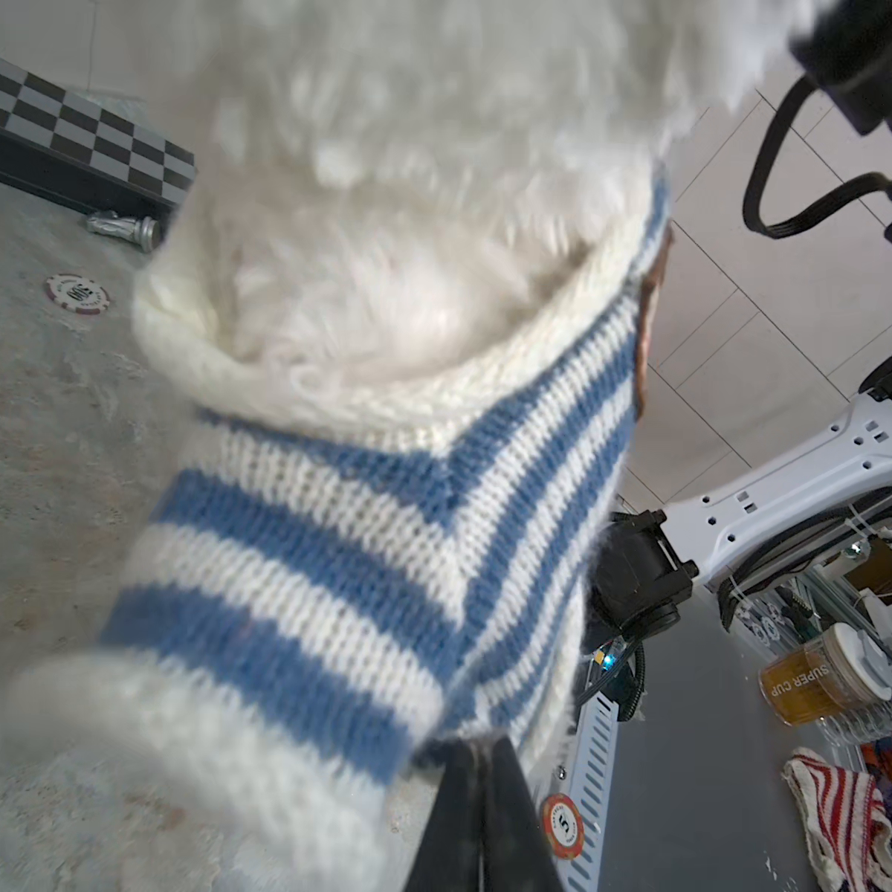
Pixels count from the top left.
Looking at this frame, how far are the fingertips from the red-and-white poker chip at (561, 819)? approx 34.6 centimetres
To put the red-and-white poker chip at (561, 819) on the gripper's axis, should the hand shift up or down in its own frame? down
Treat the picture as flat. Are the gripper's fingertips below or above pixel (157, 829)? above
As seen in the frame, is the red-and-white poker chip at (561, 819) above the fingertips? no
